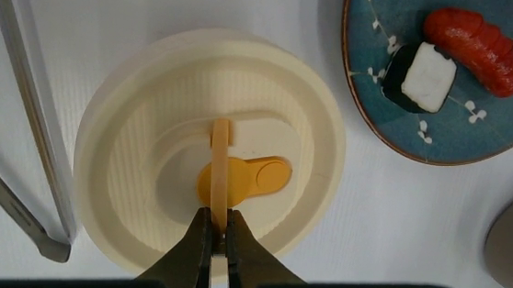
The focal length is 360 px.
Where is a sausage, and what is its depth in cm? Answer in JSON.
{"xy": [476, 43], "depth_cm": 24.1}
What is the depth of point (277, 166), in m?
0.154
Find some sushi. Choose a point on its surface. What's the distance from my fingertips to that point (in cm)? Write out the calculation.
Where the fingertips would meet: pixel (222, 217), depth ≈ 14.9 cm
Sushi: pixel (419, 78), depth ≈ 24.1 cm
Ahead = object depth − fingertip depth = 24.1 − 14.9 = 9.2 cm
Right of the fingertips ≈ 13.2 cm
Down from the fingertips ≈ -8.2 cm
Total distance = √(ahead² + right² + down²) = √(9.2² + 13.2² + (-8.2)²) = 18.1 cm
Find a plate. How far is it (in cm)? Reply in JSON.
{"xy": [476, 126], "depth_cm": 28.4}
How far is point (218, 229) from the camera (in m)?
0.123
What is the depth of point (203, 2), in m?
0.233
